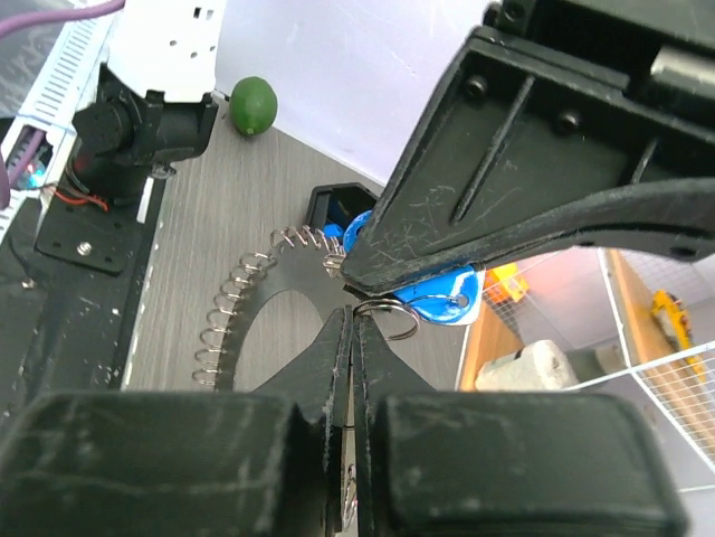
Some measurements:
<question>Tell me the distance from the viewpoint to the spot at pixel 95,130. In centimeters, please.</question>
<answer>About 33.8 cm from the camera.</answer>
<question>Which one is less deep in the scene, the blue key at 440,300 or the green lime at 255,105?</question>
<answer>Pretty sure it's the blue key.</answer>
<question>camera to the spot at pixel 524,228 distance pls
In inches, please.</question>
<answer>Roughly 4.9 in.</answer>
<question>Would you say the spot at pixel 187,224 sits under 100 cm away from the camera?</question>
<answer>yes</answer>
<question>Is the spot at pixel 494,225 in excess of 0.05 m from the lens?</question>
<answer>yes</answer>
